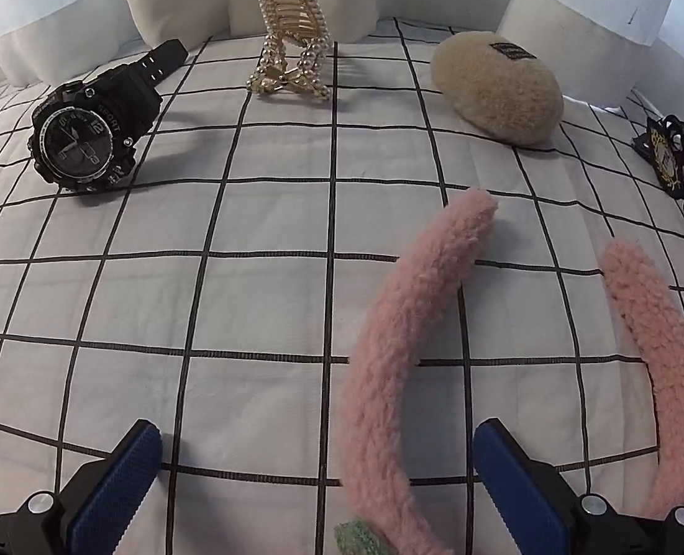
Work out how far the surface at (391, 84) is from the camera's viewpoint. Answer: Approximately 20.0cm
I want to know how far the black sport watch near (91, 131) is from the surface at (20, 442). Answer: Approximately 12.9cm
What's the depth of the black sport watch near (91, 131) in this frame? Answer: Approximately 12.8cm
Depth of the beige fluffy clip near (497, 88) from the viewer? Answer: Approximately 15.5cm
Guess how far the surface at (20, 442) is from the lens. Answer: Approximately 9.4cm
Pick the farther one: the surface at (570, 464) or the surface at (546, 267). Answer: The surface at (546, 267)
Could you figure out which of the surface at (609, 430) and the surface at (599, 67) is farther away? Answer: The surface at (599, 67)
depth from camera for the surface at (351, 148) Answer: Approximately 16.8cm
